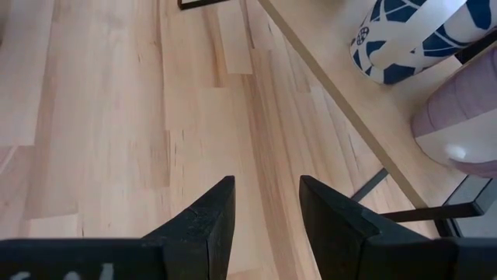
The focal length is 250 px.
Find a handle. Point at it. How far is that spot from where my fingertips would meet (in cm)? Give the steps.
Where the fingertips would meet: pixel (271, 185), depth ≈ 10.9 cm
Handle: pixel (436, 12), depth ≈ 15.6 cm
Forward = object depth - fingertip depth = 15.6 - 10.9 = 4.7 cm
Right of the fingertips ≈ 10.8 cm
Down from the fingertips ≈ -10.0 cm
Distance = √(forward² + right² + down²) = √(4.7² + 10.8² + (-10.0)²) = 15.5 cm
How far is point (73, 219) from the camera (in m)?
0.26
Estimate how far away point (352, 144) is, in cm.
40.1
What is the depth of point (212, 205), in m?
0.07
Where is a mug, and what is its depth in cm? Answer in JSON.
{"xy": [415, 31], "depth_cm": 17.3}
